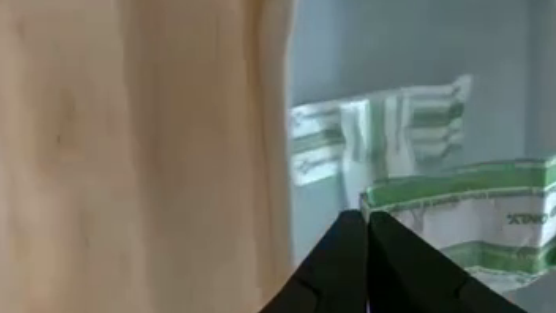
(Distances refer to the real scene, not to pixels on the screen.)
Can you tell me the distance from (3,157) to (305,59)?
114mm

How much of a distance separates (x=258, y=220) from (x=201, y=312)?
0.045m

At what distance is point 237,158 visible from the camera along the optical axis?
206mm

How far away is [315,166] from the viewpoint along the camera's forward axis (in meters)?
0.212

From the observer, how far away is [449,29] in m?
0.213

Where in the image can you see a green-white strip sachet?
[534, 225]

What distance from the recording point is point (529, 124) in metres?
0.229

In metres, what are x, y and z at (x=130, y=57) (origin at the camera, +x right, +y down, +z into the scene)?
(-0.053, -0.036, 0.188)

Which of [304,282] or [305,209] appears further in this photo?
[305,209]

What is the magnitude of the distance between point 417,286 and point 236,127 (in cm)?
14.2

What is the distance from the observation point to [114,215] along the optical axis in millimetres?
200

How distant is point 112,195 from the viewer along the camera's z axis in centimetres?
19.8

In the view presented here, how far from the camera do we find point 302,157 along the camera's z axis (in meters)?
0.209

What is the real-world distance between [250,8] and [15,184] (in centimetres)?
10.6

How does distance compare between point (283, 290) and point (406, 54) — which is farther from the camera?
point (406, 54)

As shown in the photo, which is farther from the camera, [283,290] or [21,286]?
[21,286]

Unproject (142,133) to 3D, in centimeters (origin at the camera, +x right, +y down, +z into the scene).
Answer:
(-5.0, -0.9, 19.5)

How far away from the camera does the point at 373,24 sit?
0.205 meters
